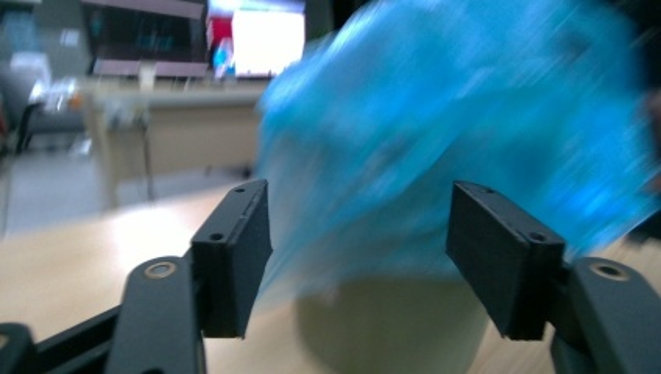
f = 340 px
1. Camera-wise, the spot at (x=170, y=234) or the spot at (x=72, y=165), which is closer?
The spot at (x=170, y=234) is closest.
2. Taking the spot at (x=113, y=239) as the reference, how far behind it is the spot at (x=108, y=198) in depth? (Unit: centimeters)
Around 112 centimetres, I think.
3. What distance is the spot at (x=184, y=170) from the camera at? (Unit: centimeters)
About 168 centimetres from the camera.
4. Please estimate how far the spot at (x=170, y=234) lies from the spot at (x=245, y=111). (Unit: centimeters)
Just about 144 centimetres.
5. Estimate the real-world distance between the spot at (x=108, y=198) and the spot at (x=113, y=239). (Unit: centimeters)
Looks like 134 centimetres.
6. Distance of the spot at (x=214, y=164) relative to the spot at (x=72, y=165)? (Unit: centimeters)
The distance is about 179 centimetres.
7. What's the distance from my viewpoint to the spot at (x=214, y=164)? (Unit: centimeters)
Estimated at 178 centimetres.
